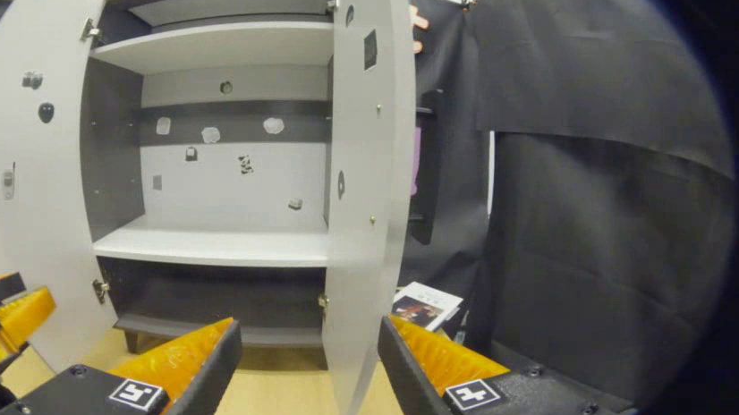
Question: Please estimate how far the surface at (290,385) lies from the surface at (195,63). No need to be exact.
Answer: 0.85 m

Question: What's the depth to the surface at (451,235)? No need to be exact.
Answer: 1.15 m

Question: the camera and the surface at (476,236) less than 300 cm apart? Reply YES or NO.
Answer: YES

